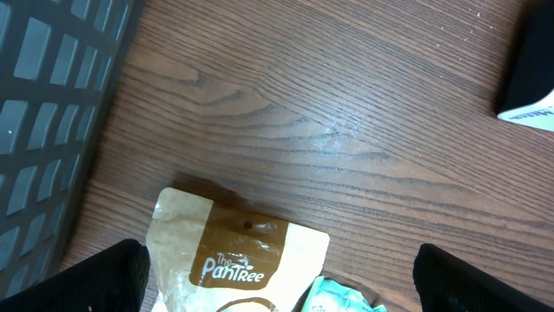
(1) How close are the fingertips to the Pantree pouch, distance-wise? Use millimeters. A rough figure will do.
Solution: 145
